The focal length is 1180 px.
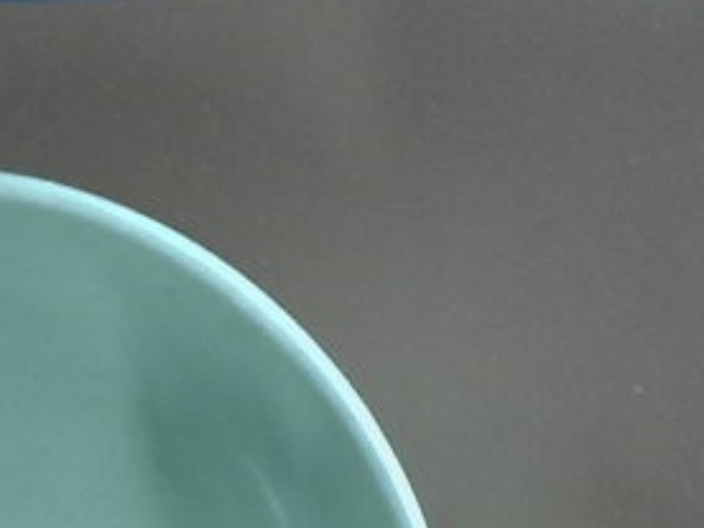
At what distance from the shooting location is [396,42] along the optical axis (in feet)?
0.666

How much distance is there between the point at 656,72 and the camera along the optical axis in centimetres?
19.2

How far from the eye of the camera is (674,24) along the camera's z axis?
7.55 inches

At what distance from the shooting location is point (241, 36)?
0.688ft

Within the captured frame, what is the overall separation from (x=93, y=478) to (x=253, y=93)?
0.233 feet

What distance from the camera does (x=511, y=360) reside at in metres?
0.194

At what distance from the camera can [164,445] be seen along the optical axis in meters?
0.202

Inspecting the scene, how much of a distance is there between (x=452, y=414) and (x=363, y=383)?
0.016m

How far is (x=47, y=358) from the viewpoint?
203 mm

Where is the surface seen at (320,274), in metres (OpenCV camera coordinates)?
(-0.005, 0.002, 0.203)

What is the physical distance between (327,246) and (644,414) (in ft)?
0.197

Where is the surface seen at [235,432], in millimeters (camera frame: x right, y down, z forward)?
(-19, 28, 200)

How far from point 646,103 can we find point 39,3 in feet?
0.362

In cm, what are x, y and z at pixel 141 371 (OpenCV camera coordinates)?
(-3.5, 1.8, 20.2)

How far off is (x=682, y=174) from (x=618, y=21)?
28mm

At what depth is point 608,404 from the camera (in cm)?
19.0

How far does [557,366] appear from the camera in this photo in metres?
0.192

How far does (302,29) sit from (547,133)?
0.154ft
